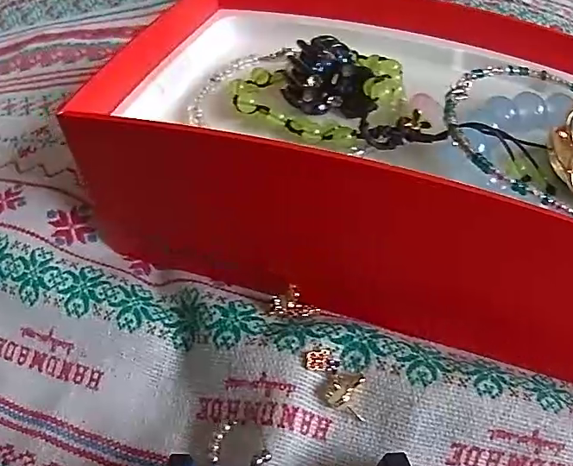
Any idea how far pixel (283, 456) is from pixel (104, 1) in centimetres?
=> about 27.3 cm
How far off is pixel (133, 166) from whoever took this picture in centimetres?
=> about 13.6 cm
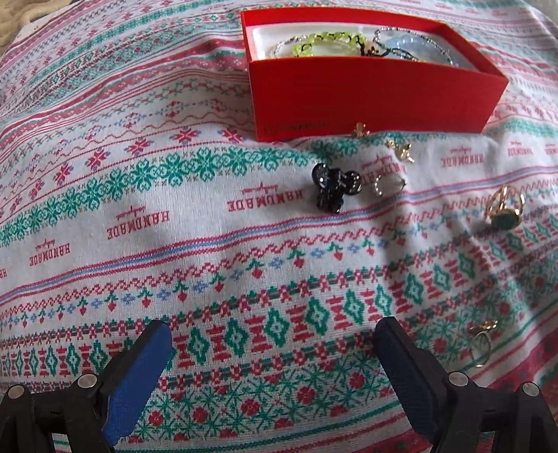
Any idea how far pixel (162, 168) is from pixel (426, 242) in centimetres?
=> about 14.9 cm
How far off is pixel (162, 168) from whoever took this picture in centimetres?
=> about 14.2 cm
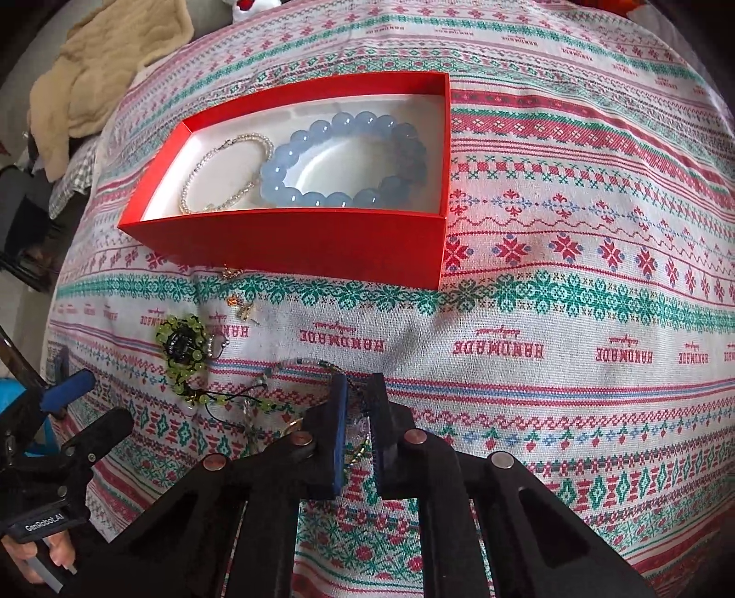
Any idea how far pixel (478, 297) is from pixel (354, 241) in centimetres?
=> about 5.7 cm
How far off is pixel (354, 241) from whoever took this picture in centimetres?
=> about 9.8 cm
